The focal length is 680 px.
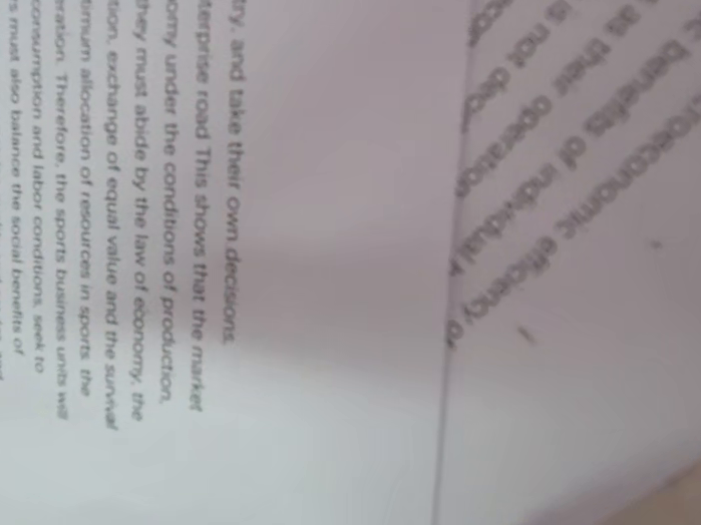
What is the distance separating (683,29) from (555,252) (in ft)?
0.10

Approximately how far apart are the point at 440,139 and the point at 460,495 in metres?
0.05

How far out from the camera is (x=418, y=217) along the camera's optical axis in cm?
10.3

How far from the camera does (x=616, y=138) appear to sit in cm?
9.4

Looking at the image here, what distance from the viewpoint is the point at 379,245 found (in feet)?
0.34

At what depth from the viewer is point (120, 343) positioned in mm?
124

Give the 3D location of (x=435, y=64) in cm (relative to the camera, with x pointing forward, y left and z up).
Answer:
(9.9, -1.1, 2.6)

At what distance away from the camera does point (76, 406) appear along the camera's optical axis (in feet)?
0.43

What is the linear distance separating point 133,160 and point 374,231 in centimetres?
4.7

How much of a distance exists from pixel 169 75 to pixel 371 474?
0.232 feet

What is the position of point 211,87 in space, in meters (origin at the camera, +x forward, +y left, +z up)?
(0.111, 0.024, 0.028)

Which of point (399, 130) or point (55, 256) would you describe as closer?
point (399, 130)

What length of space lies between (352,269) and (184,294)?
0.105 ft

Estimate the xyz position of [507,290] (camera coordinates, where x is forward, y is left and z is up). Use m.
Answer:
(0.100, -0.020, -0.003)

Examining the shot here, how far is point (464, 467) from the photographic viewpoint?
0.347 ft

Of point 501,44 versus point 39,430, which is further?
point 39,430

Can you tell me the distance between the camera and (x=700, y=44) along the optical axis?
89 millimetres

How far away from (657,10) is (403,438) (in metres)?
0.06

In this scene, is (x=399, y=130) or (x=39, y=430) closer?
(x=399, y=130)

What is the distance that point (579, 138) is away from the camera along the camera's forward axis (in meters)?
0.10

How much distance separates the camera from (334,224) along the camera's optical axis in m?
0.11
